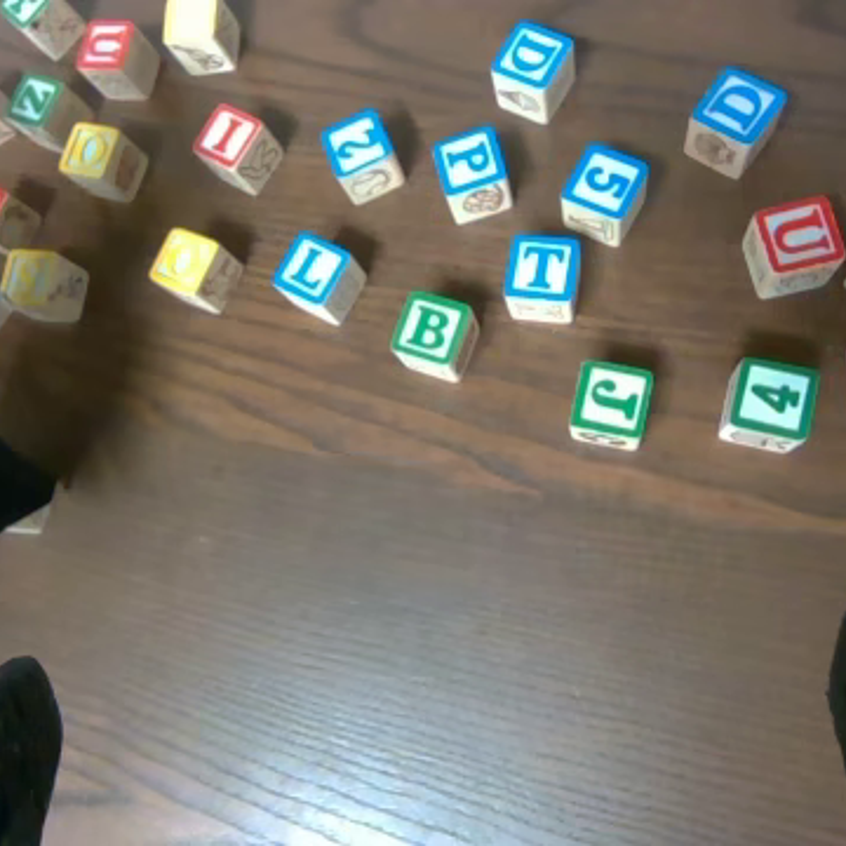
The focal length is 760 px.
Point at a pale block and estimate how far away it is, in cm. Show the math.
Position in the image: (198, 271)
Opposite edges: (160, 251), (234, 287)
Apparent size = sqrt((234 - 160)^2 + (287 - 251)^2) = 82 px
Physical size: about 4.0 cm
Depth = focal length * physical size / apparent size = 760 * 4.0 / 82 = 37.1 cm
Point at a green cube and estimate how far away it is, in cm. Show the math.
Position in the image: (609, 407)
Opposite edges: (604, 446), (618, 365)
Apparent size = sqrt((618 - 604)^2 + (446 - 365)^2) = 82 px
Physical size: about 3.5 cm
Depth = focal length * physical size / apparent size = 760 * 3.5 / 82 = 32.4 cm
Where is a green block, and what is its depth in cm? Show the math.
Position in the image: (433, 344)
Opposite edges: (423, 373), (448, 299)
Apparent size = sqrt((448 - 423)^2 + (373 - 299)^2) = 78 px
Physical size: about 3.5 cm
Depth = focal length * physical size / apparent size = 760 * 3.5 / 78 = 34.1 cm
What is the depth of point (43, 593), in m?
0.395
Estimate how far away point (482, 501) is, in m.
0.353
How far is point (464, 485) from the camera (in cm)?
35.7
